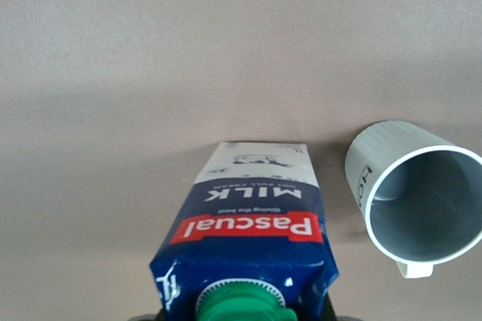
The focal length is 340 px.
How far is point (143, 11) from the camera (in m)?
0.263
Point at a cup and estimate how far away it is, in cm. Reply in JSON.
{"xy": [425, 192], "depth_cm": 28.0}
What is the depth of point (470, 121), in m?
0.283
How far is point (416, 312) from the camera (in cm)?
35.8
